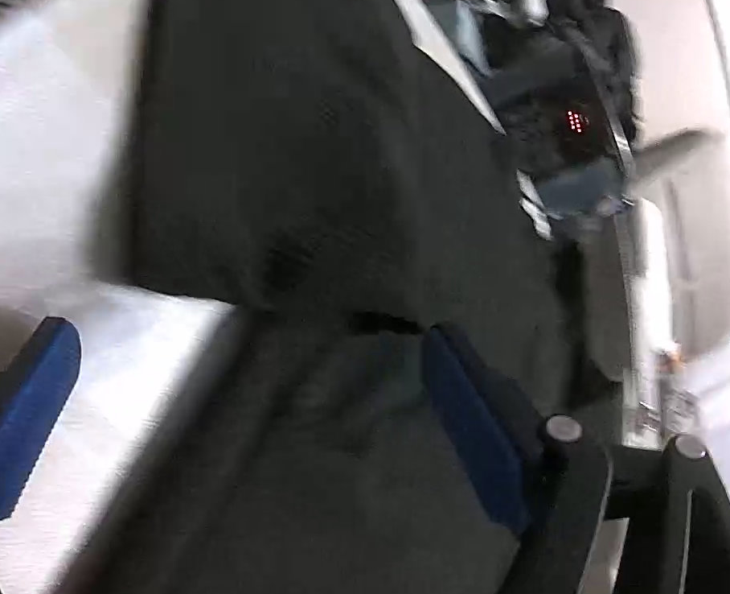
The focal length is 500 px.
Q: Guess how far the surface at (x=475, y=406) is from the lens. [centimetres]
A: 10.1
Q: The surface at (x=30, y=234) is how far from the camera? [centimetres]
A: 12.0
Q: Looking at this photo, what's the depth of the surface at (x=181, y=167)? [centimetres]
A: 16.2
